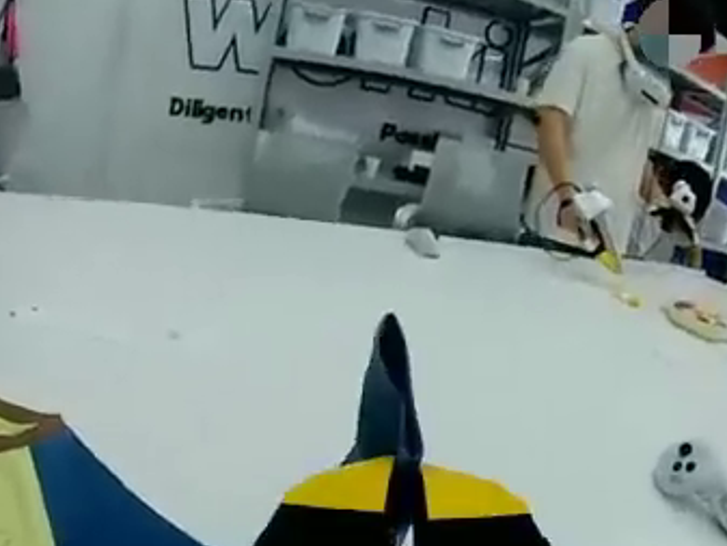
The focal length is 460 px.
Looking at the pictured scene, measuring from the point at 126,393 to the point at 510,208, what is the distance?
83.24 inches

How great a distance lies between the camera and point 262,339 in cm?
53.4

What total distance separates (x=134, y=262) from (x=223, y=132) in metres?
2.075

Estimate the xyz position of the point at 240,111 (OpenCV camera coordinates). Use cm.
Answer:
(-73.8, -94.5, 251.0)

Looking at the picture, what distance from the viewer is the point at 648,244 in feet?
4.532

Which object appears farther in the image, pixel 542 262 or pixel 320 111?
pixel 320 111

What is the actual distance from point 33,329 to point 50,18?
251.7cm

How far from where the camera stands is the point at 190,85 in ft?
7.852

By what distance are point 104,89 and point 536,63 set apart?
2731 millimetres

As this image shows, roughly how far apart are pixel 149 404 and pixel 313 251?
1.771 ft

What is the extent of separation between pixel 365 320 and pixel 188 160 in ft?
7.550

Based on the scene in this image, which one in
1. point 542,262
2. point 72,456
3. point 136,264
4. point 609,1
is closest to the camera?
point 72,456

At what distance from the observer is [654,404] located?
496 mm

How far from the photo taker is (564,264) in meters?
1.107

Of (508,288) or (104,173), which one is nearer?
(508,288)

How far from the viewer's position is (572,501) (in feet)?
1.105

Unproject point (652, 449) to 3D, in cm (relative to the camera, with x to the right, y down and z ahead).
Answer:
(31.6, 20.2, 40.5)

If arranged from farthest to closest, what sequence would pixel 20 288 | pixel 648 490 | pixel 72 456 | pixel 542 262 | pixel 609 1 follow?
pixel 609 1 > pixel 542 262 > pixel 20 288 > pixel 648 490 > pixel 72 456

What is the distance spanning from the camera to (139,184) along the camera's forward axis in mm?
2510

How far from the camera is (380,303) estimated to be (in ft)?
2.287

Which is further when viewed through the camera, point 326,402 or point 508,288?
point 508,288

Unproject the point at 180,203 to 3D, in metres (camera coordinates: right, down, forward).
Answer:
(-1.125, -0.411, 2.612)

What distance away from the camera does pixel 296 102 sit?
2547mm
